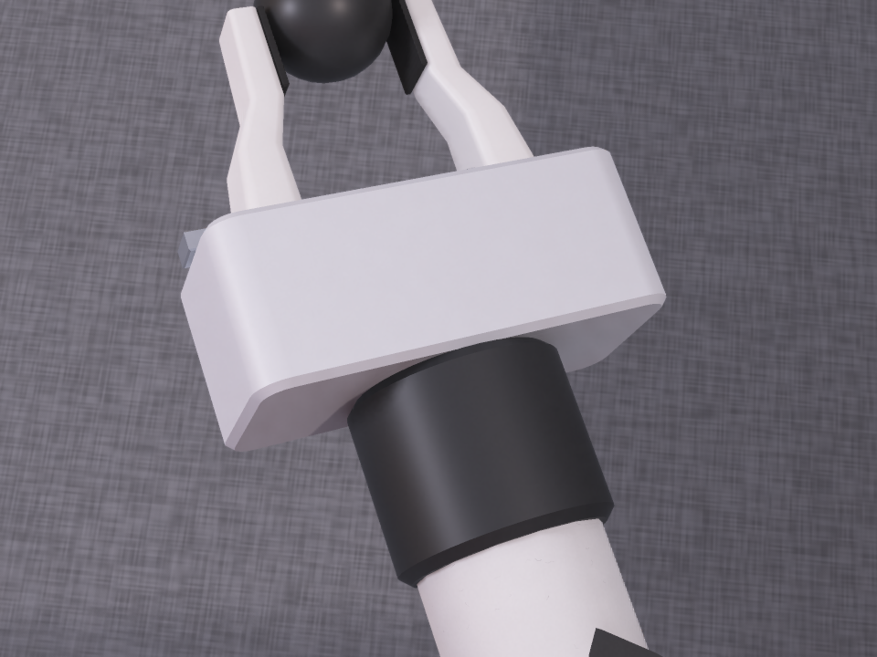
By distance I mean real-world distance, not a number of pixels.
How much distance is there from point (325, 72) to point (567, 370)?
0.12 meters

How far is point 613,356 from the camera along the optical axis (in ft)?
4.49

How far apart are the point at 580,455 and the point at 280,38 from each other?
0.491ft

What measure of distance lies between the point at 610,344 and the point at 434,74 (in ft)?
0.31

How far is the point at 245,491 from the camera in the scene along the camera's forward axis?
1324 millimetres

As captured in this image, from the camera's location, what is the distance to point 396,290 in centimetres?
39.2

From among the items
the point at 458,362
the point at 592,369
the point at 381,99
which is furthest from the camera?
the point at 381,99

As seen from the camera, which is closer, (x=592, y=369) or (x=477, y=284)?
(x=477, y=284)

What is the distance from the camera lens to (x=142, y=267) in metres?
1.40

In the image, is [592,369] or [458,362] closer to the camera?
[458,362]

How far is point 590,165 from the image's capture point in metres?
0.42

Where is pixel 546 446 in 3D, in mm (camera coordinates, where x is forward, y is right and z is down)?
(387, 28, 30)

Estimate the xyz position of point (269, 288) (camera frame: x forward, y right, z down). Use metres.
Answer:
(0.382, -0.043, -0.010)

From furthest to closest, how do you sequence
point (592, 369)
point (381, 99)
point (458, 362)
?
point (381, 99)
point (592, 369)
point (458, 362)

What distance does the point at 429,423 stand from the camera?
38.7cm

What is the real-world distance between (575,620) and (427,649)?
3.037ft

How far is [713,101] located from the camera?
57.44 inches

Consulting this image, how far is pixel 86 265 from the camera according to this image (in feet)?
4.58

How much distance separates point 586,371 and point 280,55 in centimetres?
94.7

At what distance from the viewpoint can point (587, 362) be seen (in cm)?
45.8

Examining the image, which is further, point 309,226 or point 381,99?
point 381,99

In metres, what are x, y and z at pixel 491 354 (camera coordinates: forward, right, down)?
(0.391, 0.014, 0.007)

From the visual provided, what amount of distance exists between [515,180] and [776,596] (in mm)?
961
